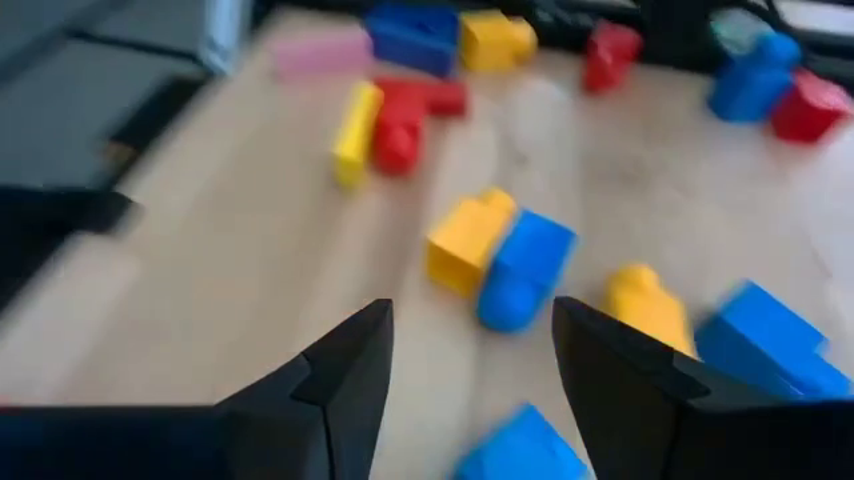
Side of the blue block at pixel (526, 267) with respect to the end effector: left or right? right
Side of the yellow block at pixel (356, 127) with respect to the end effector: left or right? left
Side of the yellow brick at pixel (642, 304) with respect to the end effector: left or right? right
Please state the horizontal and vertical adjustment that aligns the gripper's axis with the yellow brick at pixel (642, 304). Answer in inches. right by 3.4 inches, down by 1.6 inches
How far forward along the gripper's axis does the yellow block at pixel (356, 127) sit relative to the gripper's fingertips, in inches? 6.9 inches
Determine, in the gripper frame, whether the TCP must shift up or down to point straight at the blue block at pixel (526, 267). down
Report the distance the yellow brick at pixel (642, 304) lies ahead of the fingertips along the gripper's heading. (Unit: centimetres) 7.9 centimetres
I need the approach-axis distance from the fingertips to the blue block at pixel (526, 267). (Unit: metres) 0.093 metres
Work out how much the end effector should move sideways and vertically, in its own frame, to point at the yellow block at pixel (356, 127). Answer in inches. left by 2.2 inches, up by 1.1 inches
